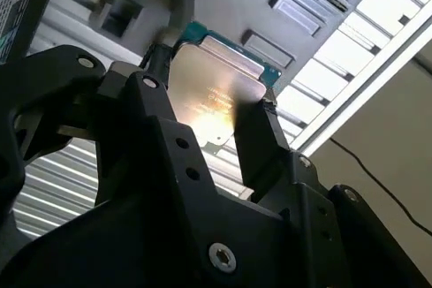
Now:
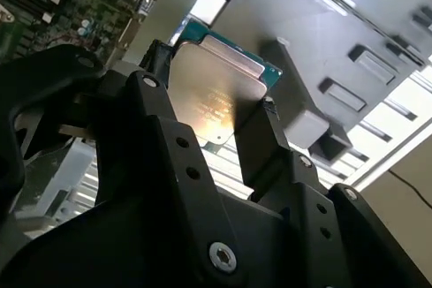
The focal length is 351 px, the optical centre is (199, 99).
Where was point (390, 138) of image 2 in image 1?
[329, 102]
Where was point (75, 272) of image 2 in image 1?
on the gripper
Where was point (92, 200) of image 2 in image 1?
hidden
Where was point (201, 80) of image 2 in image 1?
moved
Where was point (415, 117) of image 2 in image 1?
[352, 77]
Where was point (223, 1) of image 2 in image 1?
out of view
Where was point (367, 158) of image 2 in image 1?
[306, 125]
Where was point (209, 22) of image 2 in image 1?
out of view
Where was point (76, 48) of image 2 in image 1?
on the gripper
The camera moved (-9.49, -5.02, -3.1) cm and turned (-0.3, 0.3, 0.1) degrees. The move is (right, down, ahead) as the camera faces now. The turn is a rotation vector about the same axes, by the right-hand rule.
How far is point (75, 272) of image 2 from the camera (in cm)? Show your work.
Match in image 1: it moves with the camera, so can't triangulate
Depth ≈ 5.7 cm
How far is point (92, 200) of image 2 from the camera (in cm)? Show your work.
Match in image 1: hidden, so can't triangulate
Depth ≈ 49.5 cm
